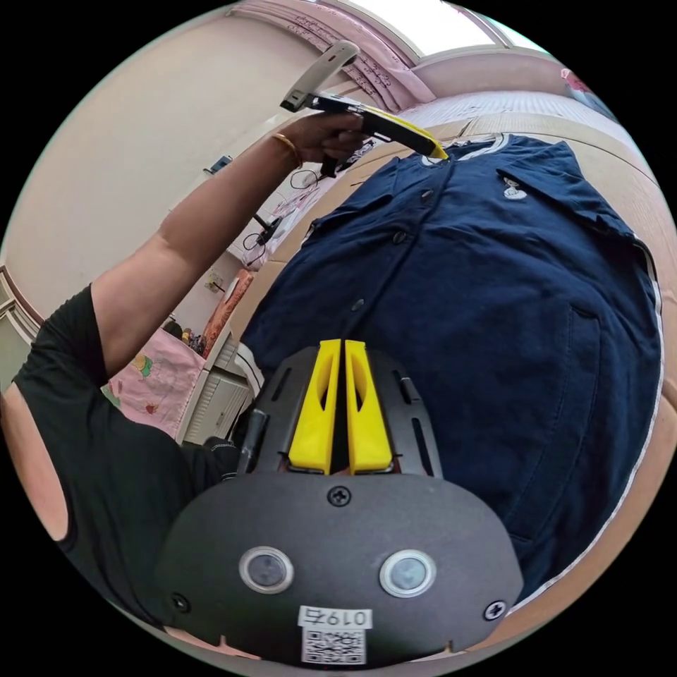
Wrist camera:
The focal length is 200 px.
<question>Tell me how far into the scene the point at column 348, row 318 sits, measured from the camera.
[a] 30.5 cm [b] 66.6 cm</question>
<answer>a</answer>
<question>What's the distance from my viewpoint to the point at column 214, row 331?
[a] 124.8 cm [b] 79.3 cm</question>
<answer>a</answer>
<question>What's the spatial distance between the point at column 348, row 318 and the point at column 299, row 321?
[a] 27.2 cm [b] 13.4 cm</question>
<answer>b</answer>
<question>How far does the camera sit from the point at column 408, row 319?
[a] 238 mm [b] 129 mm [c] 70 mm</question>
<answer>a</answer>
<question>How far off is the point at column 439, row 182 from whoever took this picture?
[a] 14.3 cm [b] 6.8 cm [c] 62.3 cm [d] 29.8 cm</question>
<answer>d</answer>
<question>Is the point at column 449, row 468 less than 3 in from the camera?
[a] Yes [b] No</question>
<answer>b</answer>
